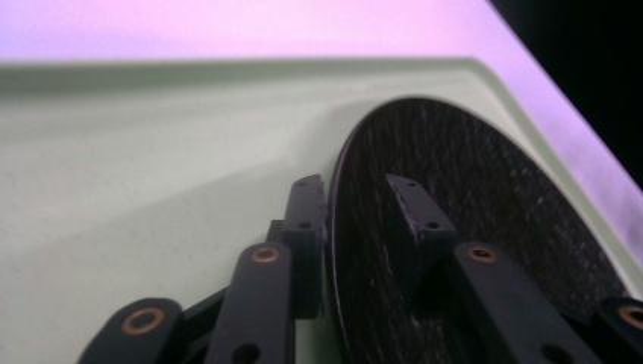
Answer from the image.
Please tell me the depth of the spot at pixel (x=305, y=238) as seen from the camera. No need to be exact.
Approx. 7 cm

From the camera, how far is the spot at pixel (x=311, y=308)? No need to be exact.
Approx. 8 cm

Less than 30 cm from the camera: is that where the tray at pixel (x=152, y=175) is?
Yes

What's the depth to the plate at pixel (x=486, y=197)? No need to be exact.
Approx. 19 cm

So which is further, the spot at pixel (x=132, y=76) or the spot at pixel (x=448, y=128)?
The spot at pixel (x=448, y=128)

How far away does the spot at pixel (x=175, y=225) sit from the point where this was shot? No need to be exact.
Approx. 10 cm

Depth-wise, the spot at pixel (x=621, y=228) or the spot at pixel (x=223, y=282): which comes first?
The spot at pixel (x=223, y=282)

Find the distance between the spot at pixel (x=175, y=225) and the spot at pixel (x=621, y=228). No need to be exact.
Approx. 42 cm

